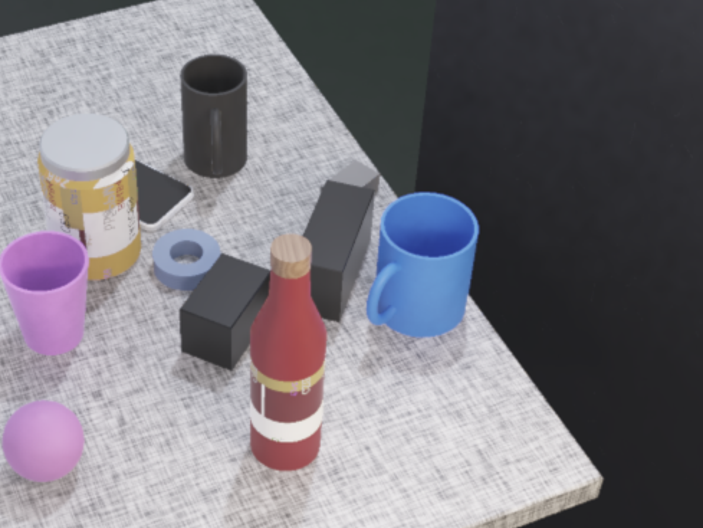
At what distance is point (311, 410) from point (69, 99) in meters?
0.550

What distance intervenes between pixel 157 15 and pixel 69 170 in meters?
0.453

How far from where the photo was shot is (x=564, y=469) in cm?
119.7

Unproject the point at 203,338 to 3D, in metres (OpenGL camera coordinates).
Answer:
(-0.130, -0.066, -1.239)

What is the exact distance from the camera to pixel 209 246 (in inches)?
52.65

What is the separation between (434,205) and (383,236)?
72 mm

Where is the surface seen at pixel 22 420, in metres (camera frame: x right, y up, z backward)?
(-0.264, -0.126, -1.121)

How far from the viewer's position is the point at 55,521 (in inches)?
44.51

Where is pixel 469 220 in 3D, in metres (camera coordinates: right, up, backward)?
(0.105, 0.038, -1.272)

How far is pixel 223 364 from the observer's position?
1251 mm

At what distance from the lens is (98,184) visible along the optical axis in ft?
4.067

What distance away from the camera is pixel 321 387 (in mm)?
1131

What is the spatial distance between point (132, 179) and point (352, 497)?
351 millimetres

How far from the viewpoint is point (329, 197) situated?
132.3 cm

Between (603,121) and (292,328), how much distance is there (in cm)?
63.5

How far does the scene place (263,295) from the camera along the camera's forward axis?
1267 millimetres

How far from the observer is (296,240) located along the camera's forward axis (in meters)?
1.043
